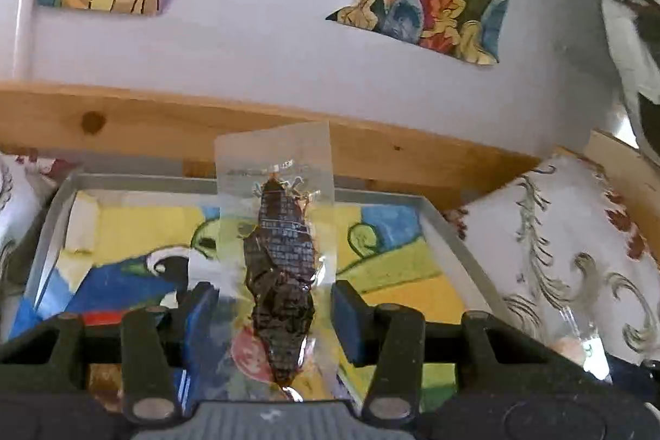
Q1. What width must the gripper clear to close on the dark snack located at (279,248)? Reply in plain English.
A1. The true width of the dark snack located at (279,248) is 2.4 cm.

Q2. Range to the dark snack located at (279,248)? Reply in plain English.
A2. From the lens, the dark snack located at (279,248) is about 14.8 cm away.

